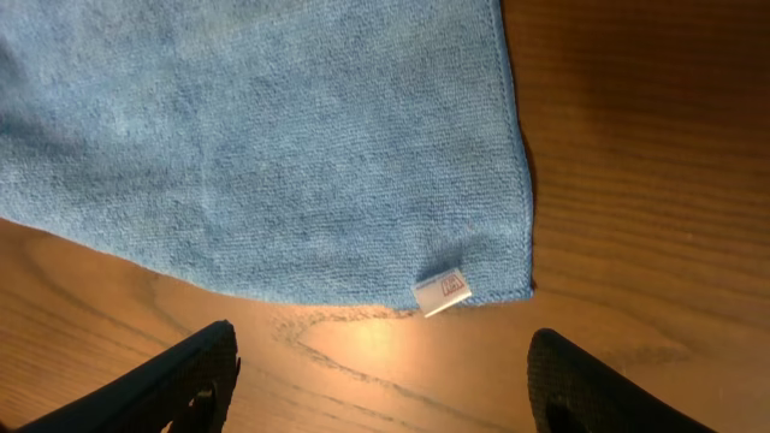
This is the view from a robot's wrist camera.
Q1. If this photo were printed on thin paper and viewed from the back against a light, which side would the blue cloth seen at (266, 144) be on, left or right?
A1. right

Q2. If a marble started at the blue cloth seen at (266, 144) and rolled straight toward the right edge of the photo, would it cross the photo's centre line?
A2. yes

